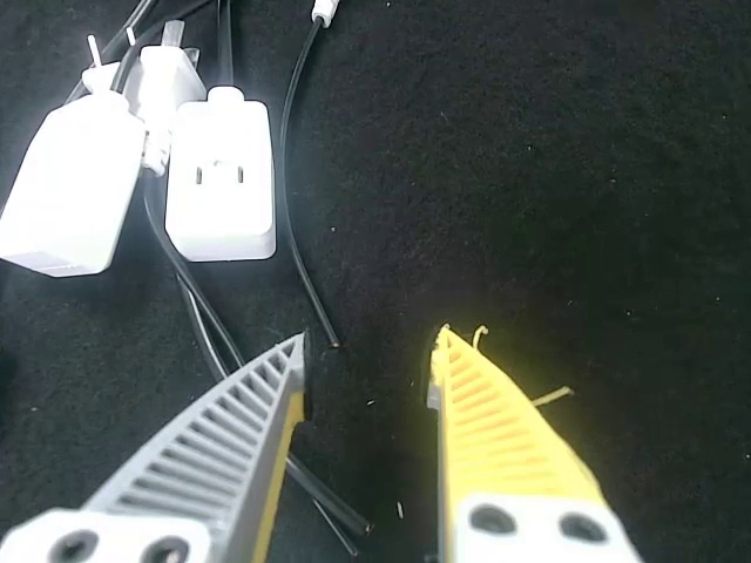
Grasp planning: width of the white rectangular outlet socket at (222, 175)?
A. 6.7 centimeters
B. 2.1 centimeters
C. 4.6 centimeters
D. 3.1 centimeters
D. 3.1 centimeters
Distance of the white rectangular outlet socket at (222, 175) from the lens?
A. 1.6 centimeters
B. 7.5 centimeters
C. 16.0 centimeters
D. 3.5 centimeters
C. 16.0 centimeters
How much length does the white rectangular outlet socket at (222, 175) have?
A. 5.8 centimeters
B. 3.2 centimeters
C. 1.8 centimeters
A. 5.8 centimeters
